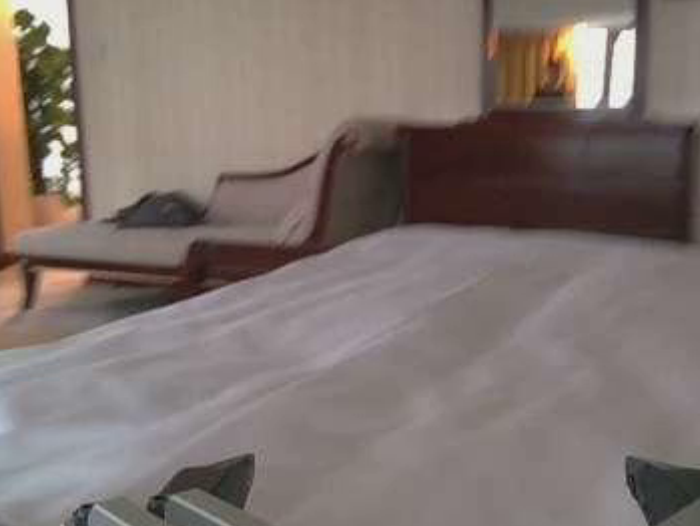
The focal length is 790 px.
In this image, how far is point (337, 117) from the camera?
12.470 feet

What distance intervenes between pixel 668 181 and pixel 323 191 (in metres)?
1.284

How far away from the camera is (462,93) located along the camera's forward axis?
351.9 centimetres

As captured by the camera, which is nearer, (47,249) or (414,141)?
(414,141)

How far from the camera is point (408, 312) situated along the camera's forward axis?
2.838 ft

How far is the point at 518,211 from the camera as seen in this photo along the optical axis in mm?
3027

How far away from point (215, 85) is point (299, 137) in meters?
0.548

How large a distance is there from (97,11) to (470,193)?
96.52 inches

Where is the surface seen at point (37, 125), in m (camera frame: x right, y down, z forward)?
(-2.028, -0.891, 5.292)

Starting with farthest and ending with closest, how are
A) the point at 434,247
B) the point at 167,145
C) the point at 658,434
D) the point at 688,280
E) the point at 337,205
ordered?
the point at 167,145 → the point at 337,205 → the point at 434,247 → the point at 688,280 → the point at 658,434

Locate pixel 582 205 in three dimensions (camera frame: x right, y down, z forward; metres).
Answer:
(0.876, -0.214, 2.913)

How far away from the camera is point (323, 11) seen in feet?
12.361

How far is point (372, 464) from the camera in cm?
50.1

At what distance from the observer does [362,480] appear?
481 mm

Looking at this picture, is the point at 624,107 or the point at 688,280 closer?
the point at 688,280

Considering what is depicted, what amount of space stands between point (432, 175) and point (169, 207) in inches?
56.74

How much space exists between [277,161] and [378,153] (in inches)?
36.77

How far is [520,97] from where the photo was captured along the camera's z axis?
338.1 centimetres

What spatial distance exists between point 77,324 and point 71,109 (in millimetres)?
1519

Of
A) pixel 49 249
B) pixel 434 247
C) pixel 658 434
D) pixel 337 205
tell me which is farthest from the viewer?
pixel 49 249

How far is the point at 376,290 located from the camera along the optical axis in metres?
0.994

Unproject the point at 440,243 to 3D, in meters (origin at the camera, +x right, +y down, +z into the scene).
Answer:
(0.165, -0.034, 1.424)

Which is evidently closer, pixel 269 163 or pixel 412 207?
pixel 412 207
